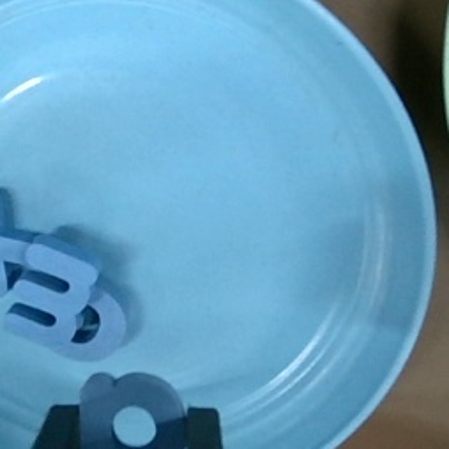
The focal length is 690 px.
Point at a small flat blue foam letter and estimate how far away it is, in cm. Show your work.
Position in the image: (131, 444)
Endpoints: (82, 447), (184, 447)
Size in pixels = 184 − 82 = 102 px
Real size ≈ 2.2 cm
Depth = focal length × real size ÷ size in pixels = 690 × 2.2 ÷ 102 = 14.9 cm
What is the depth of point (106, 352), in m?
0.241
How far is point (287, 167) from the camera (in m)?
0.217
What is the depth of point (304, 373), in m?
0.240
